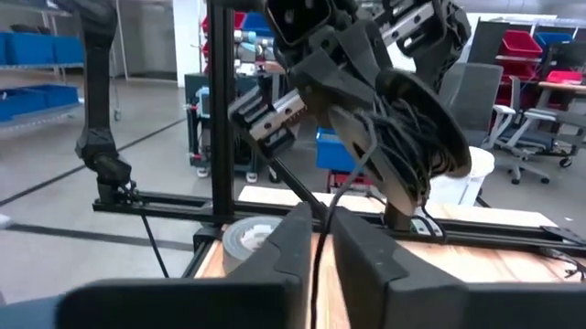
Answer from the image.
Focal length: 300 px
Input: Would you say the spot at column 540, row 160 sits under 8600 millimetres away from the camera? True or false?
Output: True
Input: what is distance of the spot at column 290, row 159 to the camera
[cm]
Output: 306.4
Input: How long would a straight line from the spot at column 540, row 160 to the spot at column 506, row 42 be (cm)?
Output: 158.4
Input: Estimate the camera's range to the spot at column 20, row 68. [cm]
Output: 267.6
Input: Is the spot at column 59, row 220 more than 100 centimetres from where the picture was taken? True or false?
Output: True
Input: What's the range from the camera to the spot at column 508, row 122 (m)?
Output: 2.792
